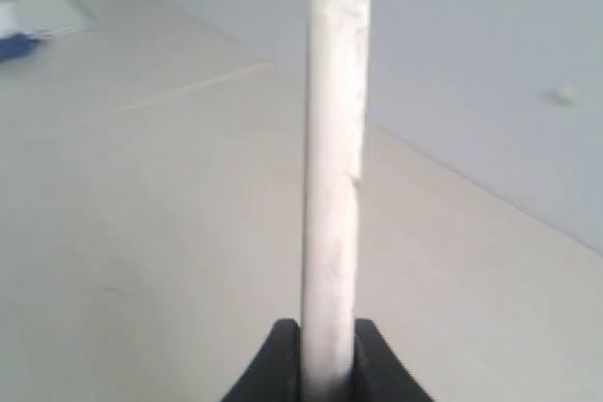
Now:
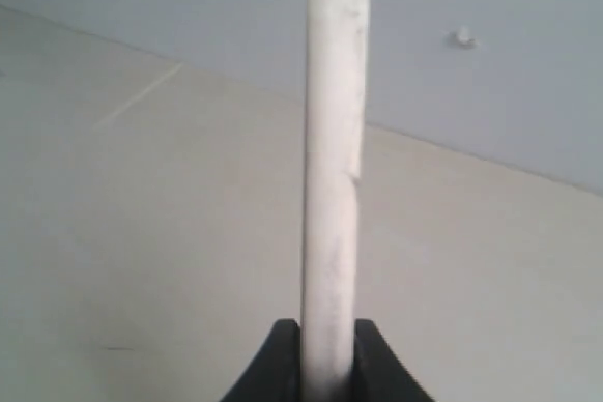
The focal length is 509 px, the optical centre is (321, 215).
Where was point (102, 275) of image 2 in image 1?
[132, 226]
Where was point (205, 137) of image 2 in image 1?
[263, 130]
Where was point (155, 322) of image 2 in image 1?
[175, 283]
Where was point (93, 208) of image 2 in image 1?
[138, 165]
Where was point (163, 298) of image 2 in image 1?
[187, 263]
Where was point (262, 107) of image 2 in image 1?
hidden
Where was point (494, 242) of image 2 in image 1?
[531, 296]
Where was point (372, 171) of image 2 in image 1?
[420, 201]
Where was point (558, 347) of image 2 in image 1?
out of view
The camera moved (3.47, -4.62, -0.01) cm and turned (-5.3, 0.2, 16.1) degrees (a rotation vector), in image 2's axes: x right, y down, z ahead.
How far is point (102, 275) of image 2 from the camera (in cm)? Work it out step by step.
Same point in image 1: (132, 226)
Lens distortion: small
Corrected for the turn = (132, 226) rotated by (5.3, -0.2, -16.1) degrees = (134, 232)
Shift in y = 232 - 275 = -43 px
Pixels from centre = 232 - 215 = 17 px
Depth = (focal length × move down - pixels from centre × move ahead) / shift = (509 × (-4.62) - 17 × (-0.01)) / (-43) = (-2351.58 - (-0.17)) / (-43) = -2351.41 / (-43) = 54.7 cm
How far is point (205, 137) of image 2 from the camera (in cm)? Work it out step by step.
Same point in image 1: (263, 130)
Lens distortion: small
Corrected for the turn = (263, 130) rotated by (5.3, -0.2, -16.1) degrees = (232, 102)
Shift in y = 102 - 137 = -35 px
Pixels from centre = 102 - 215 = -113 px
Depth = (focal length × move down - pixels from centre × move ahead) / shift = (509 × (-4.62) - (-113) × (-0.01)) / (-35) = (-2351.58 - 1.13) / (-35) = -2352.71 / (-35) = 67.2 cm
